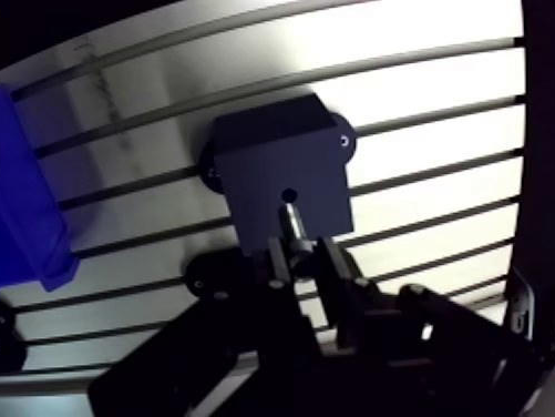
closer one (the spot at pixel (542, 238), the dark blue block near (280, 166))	dark blue block near (280, 166)
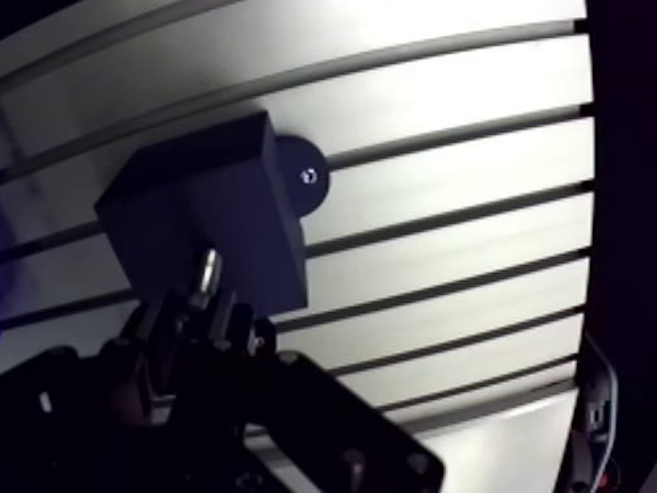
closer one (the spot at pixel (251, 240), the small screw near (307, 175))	spot at pixel (251, 240)
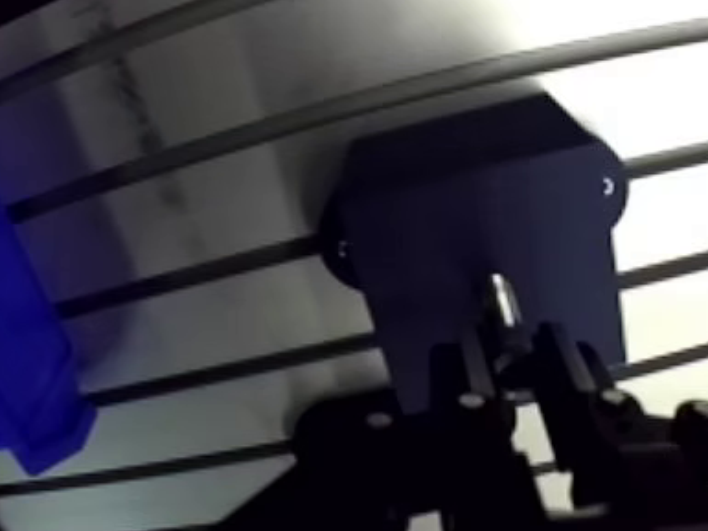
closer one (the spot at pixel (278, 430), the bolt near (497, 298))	bolt near (497, 298)
